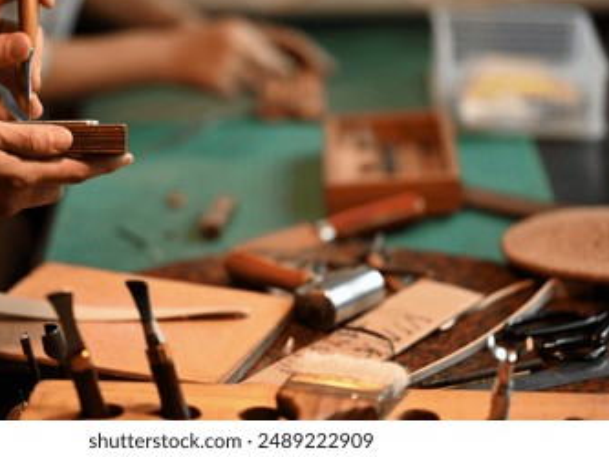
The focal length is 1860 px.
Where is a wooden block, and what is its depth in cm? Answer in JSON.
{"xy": [127, 339], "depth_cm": 147.9}
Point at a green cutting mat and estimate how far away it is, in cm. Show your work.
Position in the image: (269, 165)
Edges: (61, 201), (529, 139)
Size in the image = √((529 − 61)² + (201 − 139)²) = 472 px
Physical size ≈ 52.4 cm
Depth = focal length × physical size ÷ size in the image = 1860 × 52.4 ÷ 472 = 206.5 cm
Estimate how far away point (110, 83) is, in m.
2.296
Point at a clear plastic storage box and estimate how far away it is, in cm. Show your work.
Position in the image: (520, 70)
Edges: (434, 48), (606, 90)
Size in the image = √((606 − 434)² + (90 − 48)²) = 177 px
Physical size ≈ 21.3 cm
Depth = focal length × physical size ÷ size in the image = 1860 × 21.3 ÷ 177 = 223.8 cm
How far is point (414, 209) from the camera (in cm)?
185.6
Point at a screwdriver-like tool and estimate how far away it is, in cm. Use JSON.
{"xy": [28, 24], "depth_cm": 147.0}
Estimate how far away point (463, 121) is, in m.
2.165
